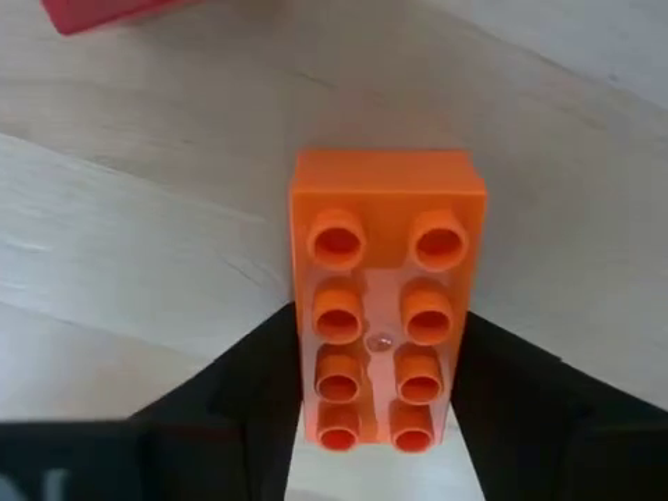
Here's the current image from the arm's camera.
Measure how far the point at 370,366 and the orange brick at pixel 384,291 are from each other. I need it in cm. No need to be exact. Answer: 2 cm
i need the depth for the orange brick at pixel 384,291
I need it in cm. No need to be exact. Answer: 8 cm
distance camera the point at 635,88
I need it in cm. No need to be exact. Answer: 8 cm
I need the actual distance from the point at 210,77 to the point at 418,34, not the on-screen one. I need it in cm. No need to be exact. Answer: 4 cm
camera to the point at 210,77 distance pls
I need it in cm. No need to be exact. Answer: 8 cm
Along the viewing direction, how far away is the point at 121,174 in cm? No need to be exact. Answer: 9 cm
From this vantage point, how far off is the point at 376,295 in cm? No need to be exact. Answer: 8 cm
